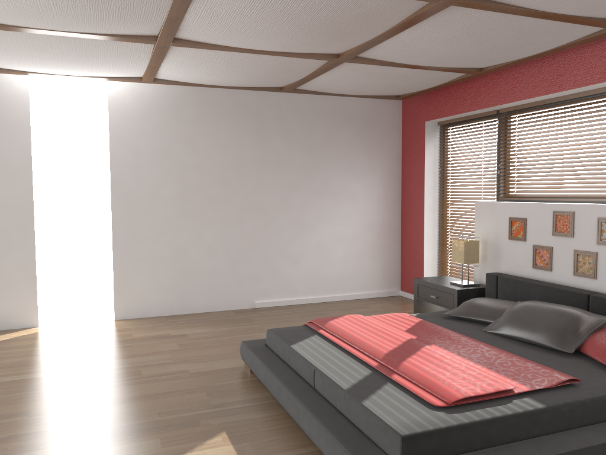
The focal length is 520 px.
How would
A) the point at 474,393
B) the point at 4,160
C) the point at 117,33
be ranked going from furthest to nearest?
the point at 4,160 > the point at 117,33 > the point at 474,393

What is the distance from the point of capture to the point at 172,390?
137 inches

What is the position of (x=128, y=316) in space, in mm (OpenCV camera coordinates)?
(-1807, 924, 5443)

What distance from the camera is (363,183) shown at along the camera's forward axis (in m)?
6.34

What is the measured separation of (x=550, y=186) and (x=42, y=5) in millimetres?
4084

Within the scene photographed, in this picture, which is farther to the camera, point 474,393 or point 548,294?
point 548,294

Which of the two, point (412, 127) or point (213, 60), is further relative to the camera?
point (412, 127)

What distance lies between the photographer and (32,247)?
508 centimetres

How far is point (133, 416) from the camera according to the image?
3.07m

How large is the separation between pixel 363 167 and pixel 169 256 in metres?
2.50

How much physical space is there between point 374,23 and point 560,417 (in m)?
2.44

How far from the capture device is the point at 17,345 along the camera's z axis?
4528 millimetres

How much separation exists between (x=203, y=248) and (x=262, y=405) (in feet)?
9.00

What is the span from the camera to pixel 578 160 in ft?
14.2

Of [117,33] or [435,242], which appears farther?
[435,242]

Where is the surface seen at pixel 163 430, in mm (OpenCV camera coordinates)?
(-770, 1115, 2886)

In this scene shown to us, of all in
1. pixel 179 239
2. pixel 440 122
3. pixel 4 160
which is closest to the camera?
pixel 4 160

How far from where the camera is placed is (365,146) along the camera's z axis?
6316mm

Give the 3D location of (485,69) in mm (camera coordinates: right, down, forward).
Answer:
(1611, -1392, 4632)

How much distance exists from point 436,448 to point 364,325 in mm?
1540

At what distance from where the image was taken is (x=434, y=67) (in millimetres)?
4499

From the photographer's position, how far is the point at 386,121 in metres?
6.40

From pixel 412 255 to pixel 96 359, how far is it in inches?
148
